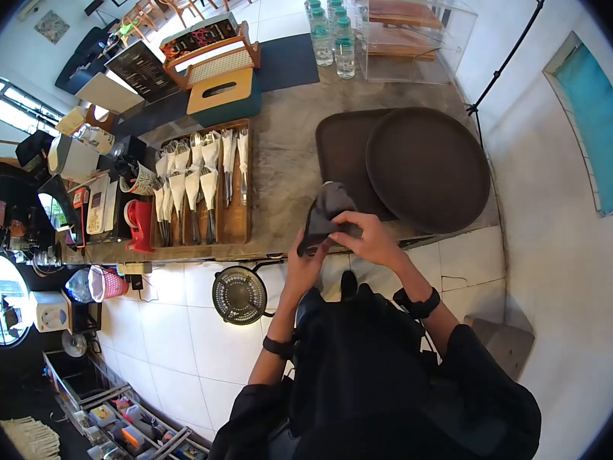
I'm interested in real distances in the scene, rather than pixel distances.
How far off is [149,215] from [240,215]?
0.307m

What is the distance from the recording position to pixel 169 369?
169.0 cm

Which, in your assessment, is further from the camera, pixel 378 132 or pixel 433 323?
pixel 378 132

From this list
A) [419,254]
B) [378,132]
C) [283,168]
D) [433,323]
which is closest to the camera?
[433,323]

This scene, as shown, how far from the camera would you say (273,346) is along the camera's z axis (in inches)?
15.43

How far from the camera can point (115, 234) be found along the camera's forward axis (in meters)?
0.576

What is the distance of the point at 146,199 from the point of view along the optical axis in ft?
2.209

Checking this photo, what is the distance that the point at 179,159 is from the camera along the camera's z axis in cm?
60.8

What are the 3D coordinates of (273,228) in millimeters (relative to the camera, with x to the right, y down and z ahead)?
(-81, -4, 580)

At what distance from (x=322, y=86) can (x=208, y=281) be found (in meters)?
1.526

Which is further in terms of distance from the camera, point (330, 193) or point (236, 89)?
point (236, 89)

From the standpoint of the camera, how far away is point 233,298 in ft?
3.629

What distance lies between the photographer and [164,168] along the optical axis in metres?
0.620

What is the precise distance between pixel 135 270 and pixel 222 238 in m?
0.440

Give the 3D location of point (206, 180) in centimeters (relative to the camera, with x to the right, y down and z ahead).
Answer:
(-27.0, -13.3, 58.5)

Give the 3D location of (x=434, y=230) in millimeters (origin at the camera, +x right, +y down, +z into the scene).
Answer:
(320, 0, 525)

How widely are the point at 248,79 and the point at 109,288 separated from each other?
216.2 cm

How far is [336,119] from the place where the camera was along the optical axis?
572 mm

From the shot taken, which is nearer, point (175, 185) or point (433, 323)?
point (433, 323)

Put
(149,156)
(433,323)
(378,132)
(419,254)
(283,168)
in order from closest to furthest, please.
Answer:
(433,323) → (378,132) → (283,168) → (149,156) → (419,254)

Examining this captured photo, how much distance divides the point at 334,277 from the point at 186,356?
4.804 ft

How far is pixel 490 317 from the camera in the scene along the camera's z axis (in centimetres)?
134.6

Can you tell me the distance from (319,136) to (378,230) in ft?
1.071
